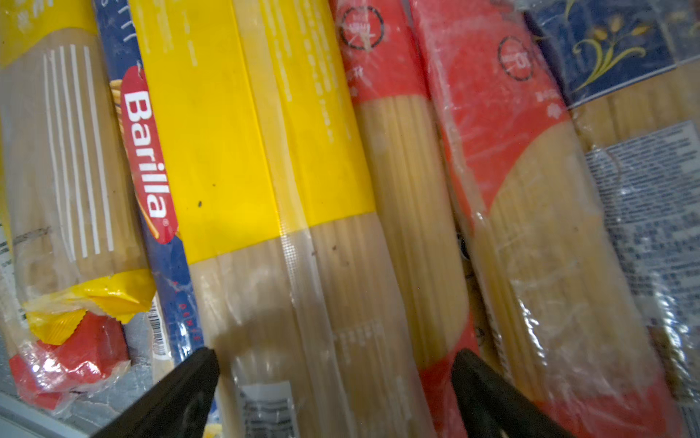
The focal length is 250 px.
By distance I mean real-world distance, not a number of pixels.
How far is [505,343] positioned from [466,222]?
0.057 meters

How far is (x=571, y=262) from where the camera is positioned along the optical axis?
0.108 meters

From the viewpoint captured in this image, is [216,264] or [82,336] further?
[82,336]

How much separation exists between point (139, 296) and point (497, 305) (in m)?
0.177

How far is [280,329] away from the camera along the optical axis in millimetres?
86

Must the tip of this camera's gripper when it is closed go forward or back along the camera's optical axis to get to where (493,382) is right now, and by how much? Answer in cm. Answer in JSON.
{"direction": "back", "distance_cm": 2.2}

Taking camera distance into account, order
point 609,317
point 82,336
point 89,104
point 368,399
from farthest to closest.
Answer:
point 82,336 → point 89,104 → point 609,317 → point 368,399

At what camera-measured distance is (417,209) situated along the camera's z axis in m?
0.108

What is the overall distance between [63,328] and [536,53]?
1.092 ft

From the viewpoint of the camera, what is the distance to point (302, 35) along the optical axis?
0.310 ft

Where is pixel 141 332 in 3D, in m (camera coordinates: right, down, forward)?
(-0.156, 0.086, 0.198)

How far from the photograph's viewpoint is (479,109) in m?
0.110

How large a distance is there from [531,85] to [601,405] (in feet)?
0.437

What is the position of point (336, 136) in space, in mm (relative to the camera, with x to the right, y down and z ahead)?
(1, -29, 93)

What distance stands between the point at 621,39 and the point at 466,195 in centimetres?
10.5

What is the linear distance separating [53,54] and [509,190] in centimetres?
24.6

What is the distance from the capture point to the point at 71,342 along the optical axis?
17.6 centimetres

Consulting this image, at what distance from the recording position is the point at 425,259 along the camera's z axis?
0.350 ft

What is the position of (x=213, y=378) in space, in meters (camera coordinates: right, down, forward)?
(-0.046, 0.057, 0.093)

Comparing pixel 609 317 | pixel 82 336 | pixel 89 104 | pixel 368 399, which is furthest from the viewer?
pixel 82 336

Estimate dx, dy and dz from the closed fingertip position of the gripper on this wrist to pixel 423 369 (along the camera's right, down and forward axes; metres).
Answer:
(0.038, 0.008, 0.008)

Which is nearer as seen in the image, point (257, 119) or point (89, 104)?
point (257, 119)

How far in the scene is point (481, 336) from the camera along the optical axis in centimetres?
12.6

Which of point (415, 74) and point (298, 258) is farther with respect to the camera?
point (415, 74)

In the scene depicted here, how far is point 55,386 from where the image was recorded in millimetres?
175

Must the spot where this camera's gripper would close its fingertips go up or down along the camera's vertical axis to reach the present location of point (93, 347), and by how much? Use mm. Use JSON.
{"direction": "down", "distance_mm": 38}

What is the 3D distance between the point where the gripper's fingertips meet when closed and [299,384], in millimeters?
15
